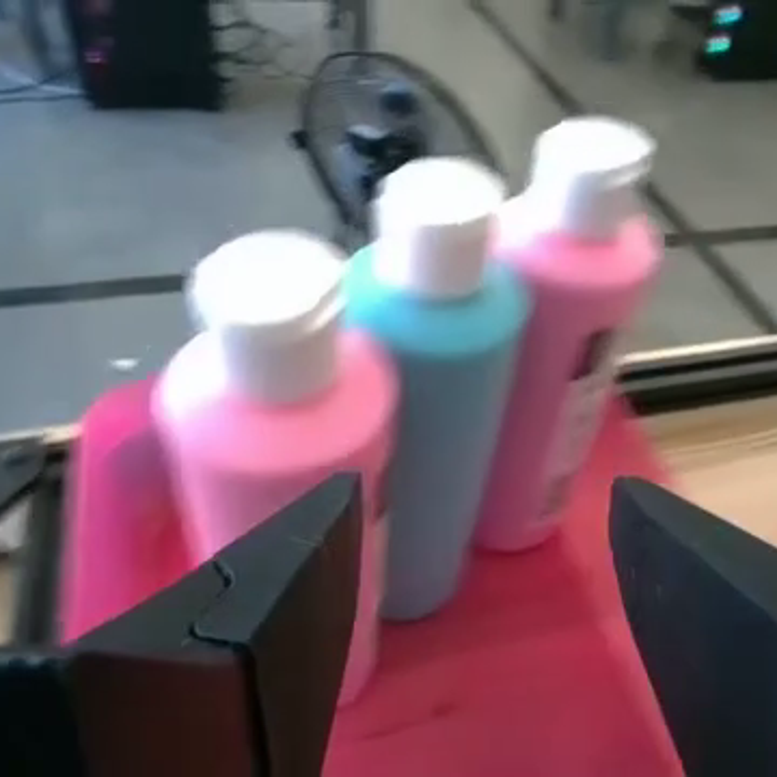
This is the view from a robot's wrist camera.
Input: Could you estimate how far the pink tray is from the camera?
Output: 24.1 centimetres or so.
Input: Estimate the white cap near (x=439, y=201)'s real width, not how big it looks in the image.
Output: About 2.7 centimetres across.
